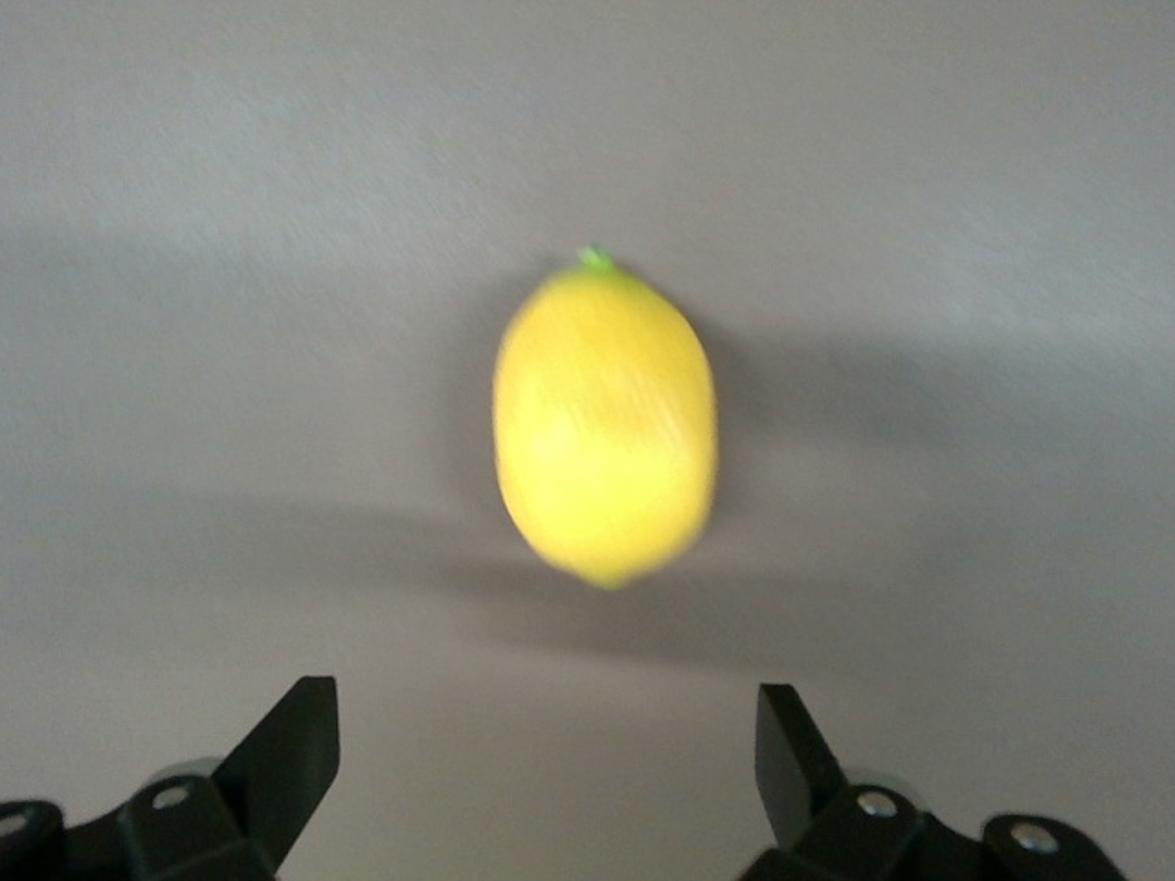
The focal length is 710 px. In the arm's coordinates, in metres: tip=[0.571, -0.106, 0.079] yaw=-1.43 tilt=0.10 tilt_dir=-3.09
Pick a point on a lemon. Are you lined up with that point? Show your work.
Lemon: at (604, 426)
Spot straight below the gripper: (565, 583)
Gap right in the picture ≈ 0.013 m
Gap up in the picture ≈ 0.065 m
Picture right, in the arm's axes = (cos(yaw), sin(yaw)) = (cos(-1.43), sin(-1.43)) = (0.140, -0.990)
Picture up, in the arm's axes = (-sin(yaw), cos(yaw)) = (0.990, 0.140)
Move = gap right · picture right + gap up · picture up = 0.013 · (0.140, -0.990) + 0.065 · (0.990, 0.140) = (0.066, -0.004) m
New position = tip + move = (0.571, -0.106) + (0.066, -0.004) = (0.637, -0.110) m
Length of the move = √(0.066² + (-0.004)²) = 0.066 m
Lined up (within 0.02 m)? 0.066 ≥ 0.02, so no
